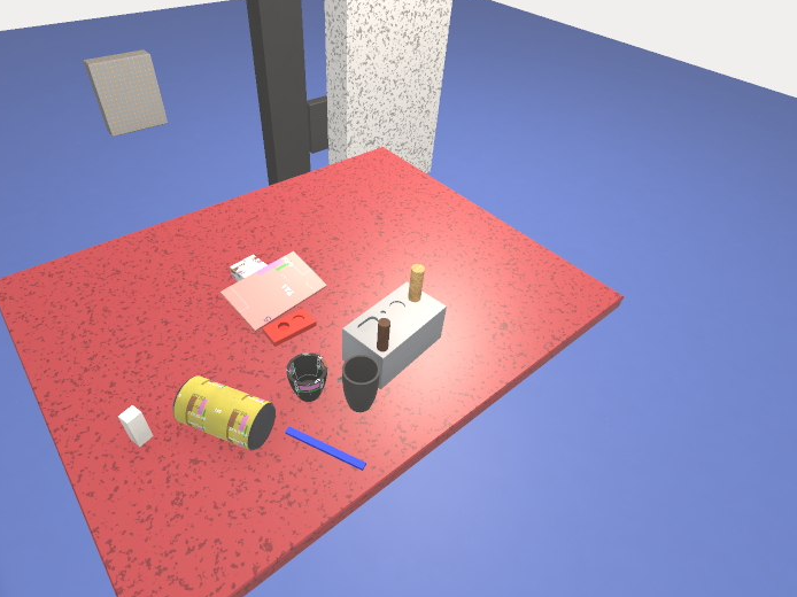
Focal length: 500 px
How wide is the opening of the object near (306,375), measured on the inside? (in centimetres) 4.9
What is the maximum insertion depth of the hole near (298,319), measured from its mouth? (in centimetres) 0.4
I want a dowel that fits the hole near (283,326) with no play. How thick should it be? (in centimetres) 2.0
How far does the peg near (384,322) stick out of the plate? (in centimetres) 5.2
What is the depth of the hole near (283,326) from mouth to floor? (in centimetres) 0.9
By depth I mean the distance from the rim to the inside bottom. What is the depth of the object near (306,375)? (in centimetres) 4.8
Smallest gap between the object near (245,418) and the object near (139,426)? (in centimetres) 3.4
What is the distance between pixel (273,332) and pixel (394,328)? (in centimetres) 20.6
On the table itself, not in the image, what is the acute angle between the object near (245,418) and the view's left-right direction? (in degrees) 20
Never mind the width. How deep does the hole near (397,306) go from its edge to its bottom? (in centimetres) 0.3
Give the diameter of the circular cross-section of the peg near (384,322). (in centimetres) 1.7
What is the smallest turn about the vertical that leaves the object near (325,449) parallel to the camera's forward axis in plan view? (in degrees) 70
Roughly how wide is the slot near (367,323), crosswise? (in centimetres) 1.8
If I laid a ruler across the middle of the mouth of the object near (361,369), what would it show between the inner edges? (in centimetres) 4.6
